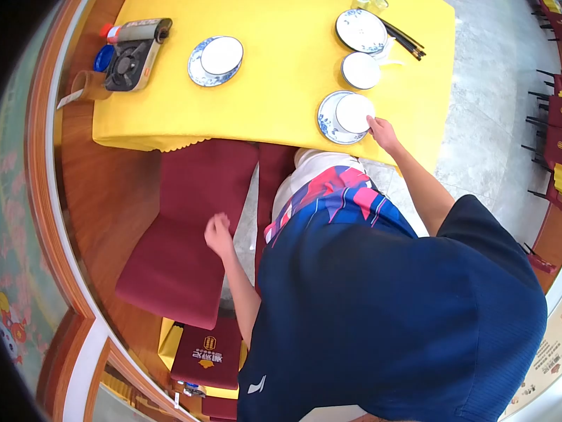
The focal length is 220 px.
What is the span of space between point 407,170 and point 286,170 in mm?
541

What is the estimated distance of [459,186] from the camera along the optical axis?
1474 mm

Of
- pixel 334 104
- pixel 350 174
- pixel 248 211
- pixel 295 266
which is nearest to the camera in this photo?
pixel 295 266

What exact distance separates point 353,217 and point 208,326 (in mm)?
616

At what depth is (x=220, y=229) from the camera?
576 millimetres

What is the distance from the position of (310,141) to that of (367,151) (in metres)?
0.186

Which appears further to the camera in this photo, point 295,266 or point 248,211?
point 248,211

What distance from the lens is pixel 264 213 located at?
986mm

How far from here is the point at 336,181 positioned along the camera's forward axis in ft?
1.577

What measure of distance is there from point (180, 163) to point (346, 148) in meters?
0.721

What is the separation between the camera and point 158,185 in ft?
3.209

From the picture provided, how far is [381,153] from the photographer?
62.7cm

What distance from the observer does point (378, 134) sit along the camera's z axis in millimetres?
499

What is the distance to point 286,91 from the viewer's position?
545 mm

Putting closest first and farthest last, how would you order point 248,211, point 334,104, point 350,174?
point 350,174
point 334,104
point 248,211

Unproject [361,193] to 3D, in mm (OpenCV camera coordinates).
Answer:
(143, -31, 365)

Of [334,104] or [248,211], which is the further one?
[248,211]

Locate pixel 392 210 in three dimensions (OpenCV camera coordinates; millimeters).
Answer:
(197, -1, 349)

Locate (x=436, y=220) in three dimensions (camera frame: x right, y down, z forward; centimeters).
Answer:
(30.7, 1.8, 34.9)

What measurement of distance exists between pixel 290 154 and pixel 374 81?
1.525 ft

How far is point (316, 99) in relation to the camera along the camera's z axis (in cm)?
55.0

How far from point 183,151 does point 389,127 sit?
836 mm
